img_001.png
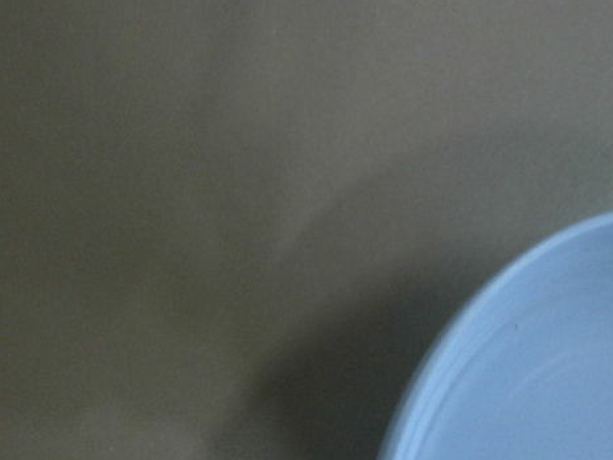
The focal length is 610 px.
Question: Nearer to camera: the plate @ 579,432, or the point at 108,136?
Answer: point at 108,136

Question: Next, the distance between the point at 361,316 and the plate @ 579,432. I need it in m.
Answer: 0.083

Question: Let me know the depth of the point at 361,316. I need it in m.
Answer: 0.191

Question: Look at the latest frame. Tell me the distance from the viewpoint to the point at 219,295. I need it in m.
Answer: 0.177

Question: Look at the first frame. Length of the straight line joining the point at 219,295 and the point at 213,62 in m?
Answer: 0.065

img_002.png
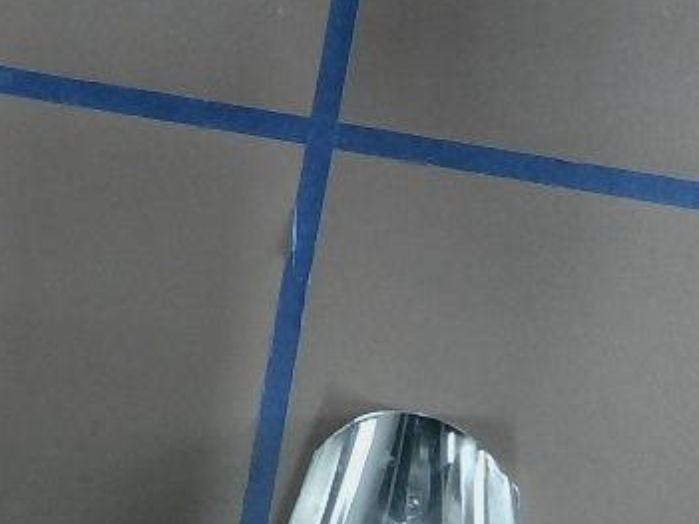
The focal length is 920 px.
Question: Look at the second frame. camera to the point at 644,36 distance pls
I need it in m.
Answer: 0.337

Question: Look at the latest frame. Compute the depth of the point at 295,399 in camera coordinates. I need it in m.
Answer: 0.344

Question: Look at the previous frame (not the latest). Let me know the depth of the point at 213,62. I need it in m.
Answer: 0.172

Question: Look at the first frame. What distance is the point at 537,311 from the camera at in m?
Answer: 0.185

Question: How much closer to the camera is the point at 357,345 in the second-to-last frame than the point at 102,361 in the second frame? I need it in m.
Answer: 0.150

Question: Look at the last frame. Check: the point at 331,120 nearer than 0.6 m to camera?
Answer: yep

